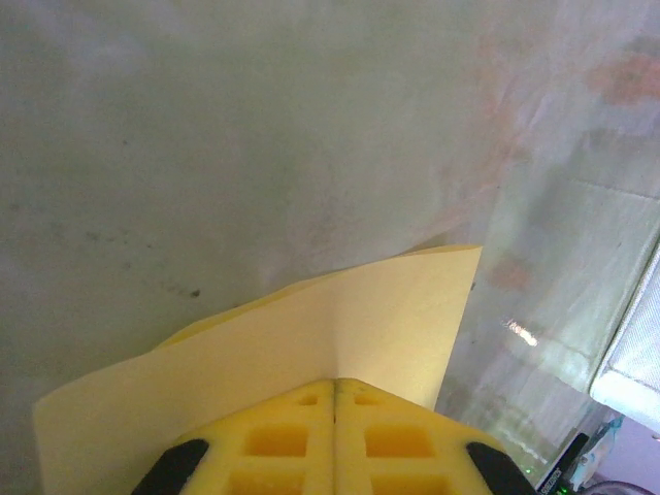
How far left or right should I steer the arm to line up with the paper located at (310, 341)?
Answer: Roughly 0.5 cm left for the paper located at (310, 341).
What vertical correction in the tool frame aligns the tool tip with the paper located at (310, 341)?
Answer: Target offset 1.6 cm up.
